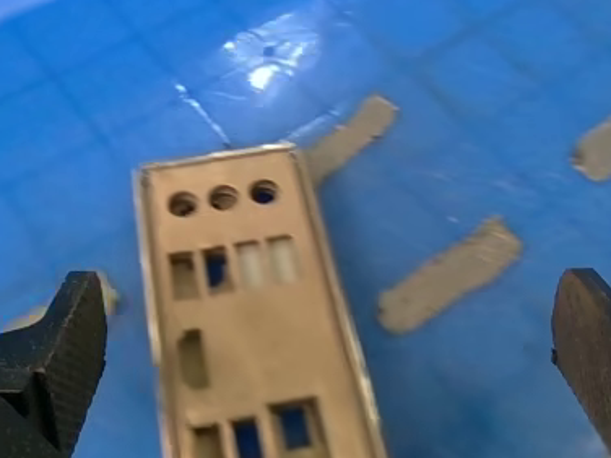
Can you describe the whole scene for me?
A tan board with round holes and rectangular openings lies on a shiny blue surface marked with faint grid lines. Several brownish strips are scattered around it. Dark gripper fingers show at the left and right edges.

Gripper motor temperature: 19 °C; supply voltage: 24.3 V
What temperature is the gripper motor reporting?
The gripper motor is reporting 19 °C.

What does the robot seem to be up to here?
It seems to be positioning its gripper over a tan board with cut-out holes and slots, perhaps to pick something up or insert it.

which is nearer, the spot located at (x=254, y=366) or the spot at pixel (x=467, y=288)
spot located at (x=254, y=366)

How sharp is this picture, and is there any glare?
Rather blurry, with bright glare near the top.

